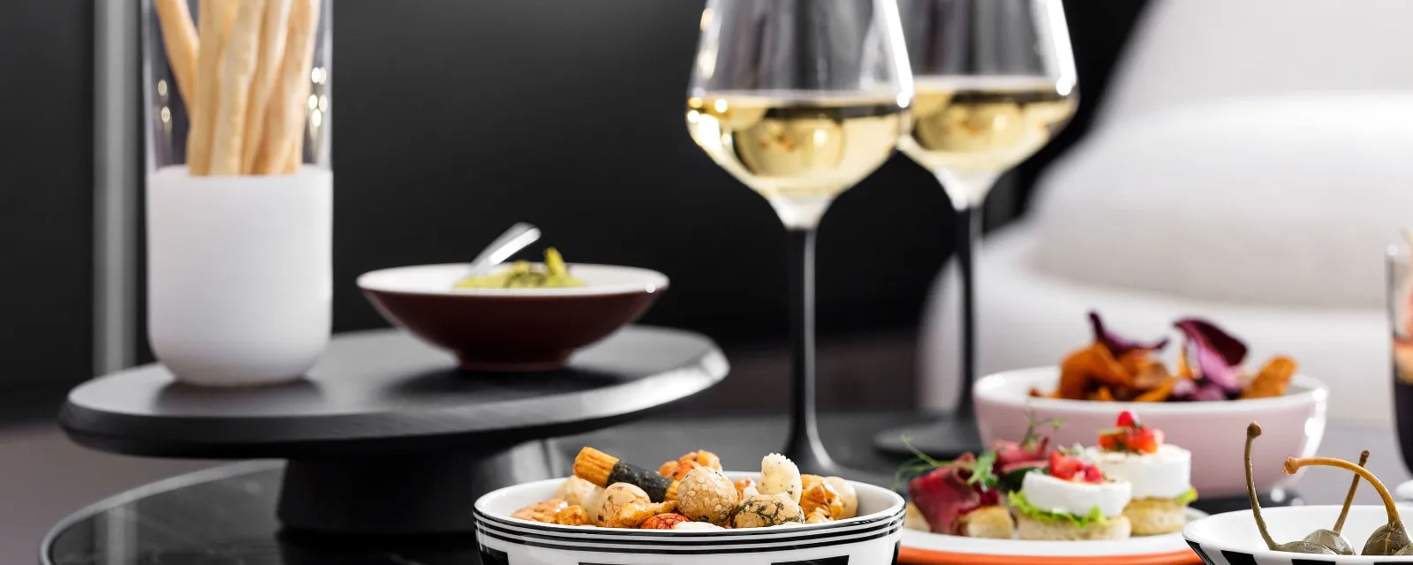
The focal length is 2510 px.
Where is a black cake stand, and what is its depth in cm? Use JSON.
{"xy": [393, 423], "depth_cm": 101.7}
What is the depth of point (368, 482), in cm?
106.7
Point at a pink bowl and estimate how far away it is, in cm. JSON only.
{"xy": [1176, 424], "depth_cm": 111.3}
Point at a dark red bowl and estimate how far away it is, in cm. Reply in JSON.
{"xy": [510, 312], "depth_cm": 112.9}
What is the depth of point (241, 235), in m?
1.115
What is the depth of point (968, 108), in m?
1.364
